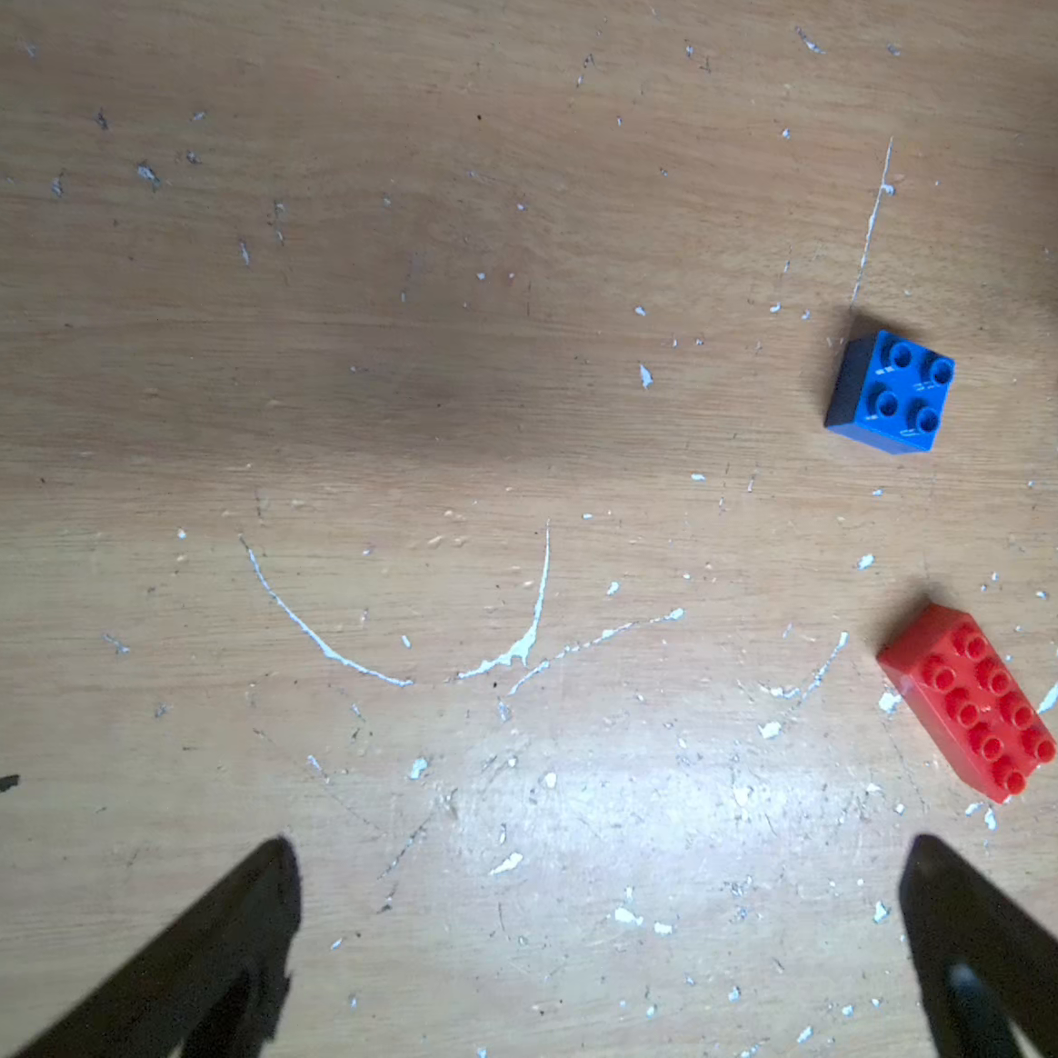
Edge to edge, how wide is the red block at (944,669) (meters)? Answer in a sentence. The red block at (944,669) has a width of 0.035 m.
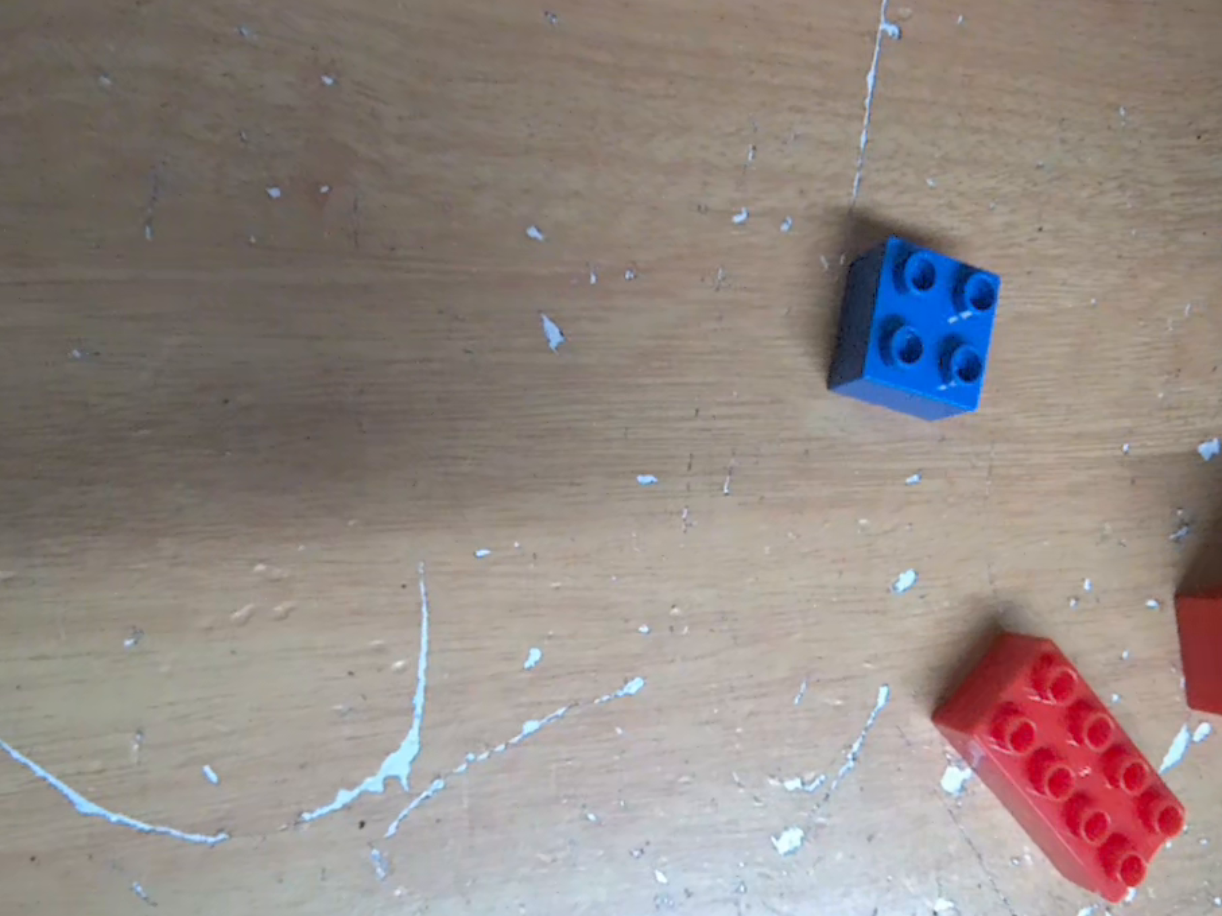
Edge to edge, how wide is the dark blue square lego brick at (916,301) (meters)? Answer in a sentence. The dark blue square lego brick at (916,301) has a width of 0.037 m.
